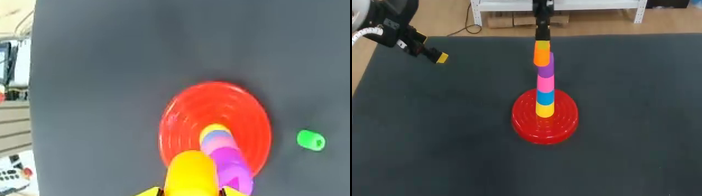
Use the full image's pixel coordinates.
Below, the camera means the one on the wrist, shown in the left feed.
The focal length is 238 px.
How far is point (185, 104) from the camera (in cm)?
34.5
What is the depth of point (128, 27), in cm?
36.4
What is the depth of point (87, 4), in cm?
36.2
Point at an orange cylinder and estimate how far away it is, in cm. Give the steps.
Pixel: (192, 194)
Endpoints: (164, 193), (218, 193)
Size in pixels = 218 − 164 = 54 px
Physical size ≈ 2.6 cm
Depth = focal length × physical size ÷ size in pixels = 238 × 2.6 ÷ 54 = 11.5 cm
